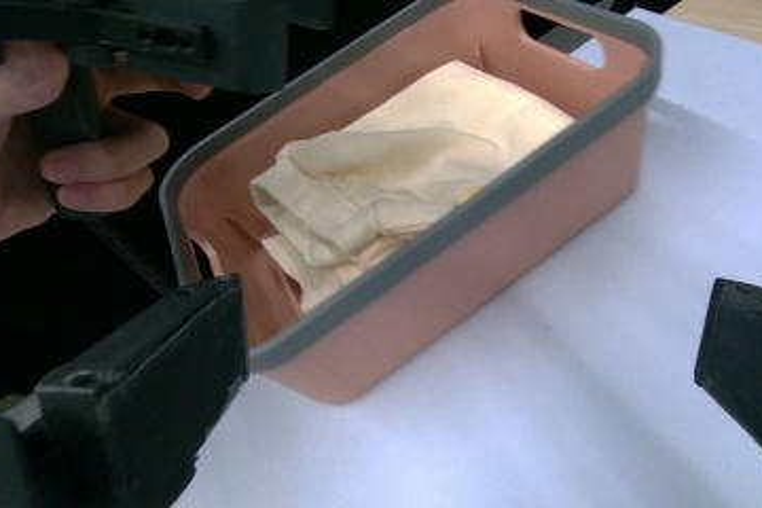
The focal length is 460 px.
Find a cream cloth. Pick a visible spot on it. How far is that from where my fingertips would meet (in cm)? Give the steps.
Where the fingertips would meet: at (461, 280), depth ≈ 11.2 cm
Cream cloth: at (360, 185), depth ≈ 28.5 cm
Forward = object depth - fingertip depth = 28.5 - 11.2 = 17.3 cm
Right of the fingertips ≈ -4.8 cm
Down from the fingertips ≈ -4.9 cm
Total distance = √(forward² + right² + down²) = √(17.3² + (-4.8)² + (-4.9)²) = 18.6 cm
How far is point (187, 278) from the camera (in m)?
0.24
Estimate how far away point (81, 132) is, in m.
0.17
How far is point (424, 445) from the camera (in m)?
0.24
